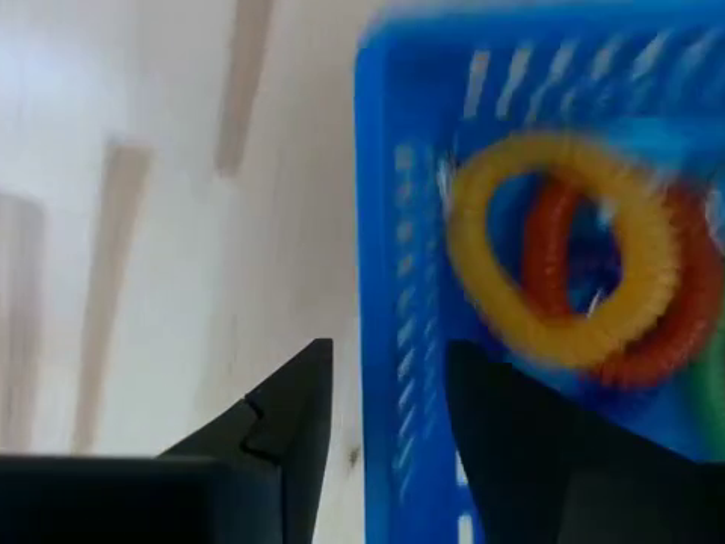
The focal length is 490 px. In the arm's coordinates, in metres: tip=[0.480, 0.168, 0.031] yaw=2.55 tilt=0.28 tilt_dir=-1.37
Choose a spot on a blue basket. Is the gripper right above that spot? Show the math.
Blue basket: at (707, 65)
Spot straight below the gripper: (390, 358)
Gap right in the image ≈ 0.059 m
Gap up in the image ≈ 0.060 m
Image right, in the arm's axes = (cos(yaw), sin(yaw)) = (cos(2.55), sin(2.55)) = (-0.830, 0.558)
Image up, in the arm's axes = (-sin(yaw), cos(yaw)) = (-0.558, -0.830)
Move = gap right * image right + gap up * image up = 0.059 * (-0.830, 0.558) + 0.060 * (-0.558, -0.830) = (-0.082, -0.017) m
New position = tip + move = (0.480, 0.168) + (-0.082, -0.017) = (0.398, 0.151) m
Length of the move = sqrt((-0.082)^2 + (-0.017)^2) = 0.084 m
Lined up (within 0.02 m)? 0.084 >= 0.02, so no
